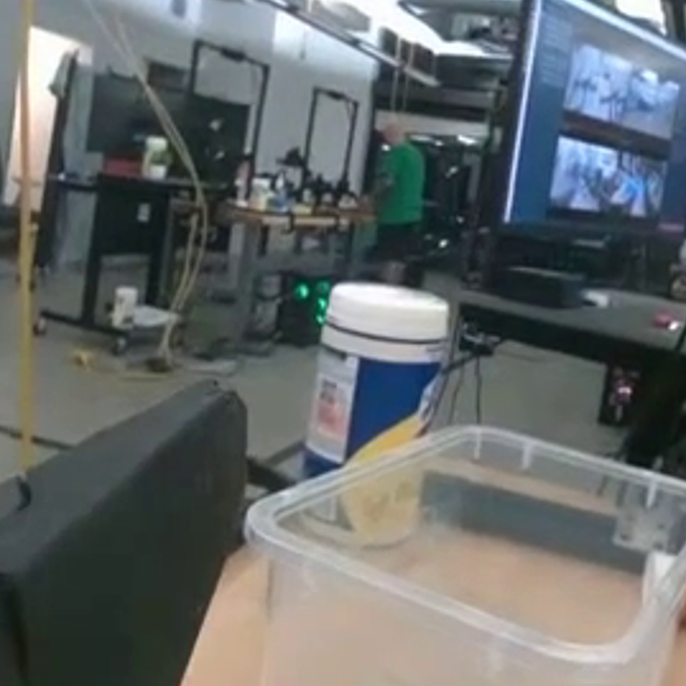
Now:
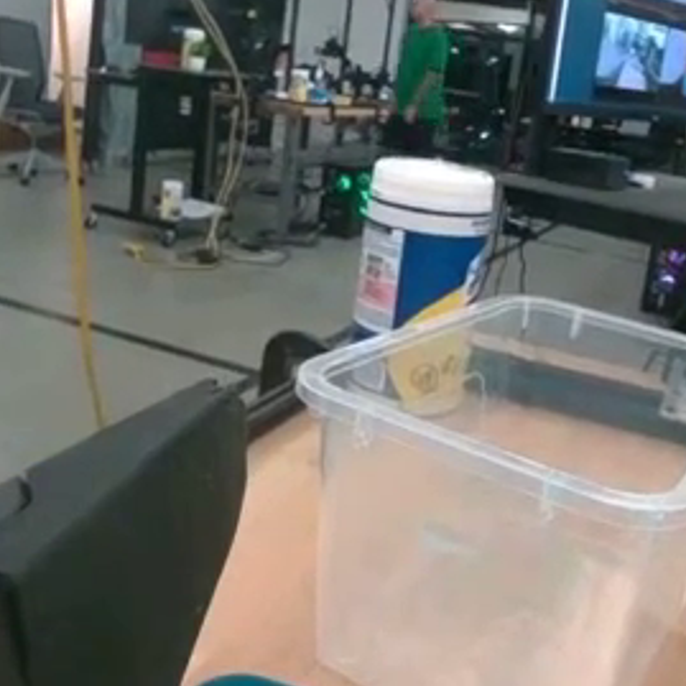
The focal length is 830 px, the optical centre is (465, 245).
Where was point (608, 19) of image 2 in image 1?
[561, 143]
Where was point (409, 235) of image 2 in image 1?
[363, 362]
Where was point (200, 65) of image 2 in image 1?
[161, 172]
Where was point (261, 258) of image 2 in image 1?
[214, 368]
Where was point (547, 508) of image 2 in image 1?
[494, 660]
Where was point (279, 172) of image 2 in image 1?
[236, 279]
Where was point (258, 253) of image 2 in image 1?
[211, 362]
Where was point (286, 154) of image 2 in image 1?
[244, 261]
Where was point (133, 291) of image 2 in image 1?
[80, 402]
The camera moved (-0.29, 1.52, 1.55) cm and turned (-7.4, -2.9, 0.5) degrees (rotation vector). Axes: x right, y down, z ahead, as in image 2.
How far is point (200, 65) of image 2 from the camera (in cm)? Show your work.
Match in image 1: (161, 172)
Lens distortion: small
Corrected for the turn = (161, 172) rotated by (7.4, 2.9, -0.5) degrees = (201, 67)
Parallax in y = 67 - 65 = 2 px, too small to triangulate
Depth by eye ≈ 430.7 cm
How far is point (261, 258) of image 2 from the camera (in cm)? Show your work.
Match in image 1: (214, 368)
Lens distortion: small
Corrected for the turn = (214, 368) rotated by (7.4, 2.9, -0.5) degrees = (262, 261)
Parallax in y = 261 - 258 = 3 px, too small to triangulate
Depth by eye ≈ 436.6 cm
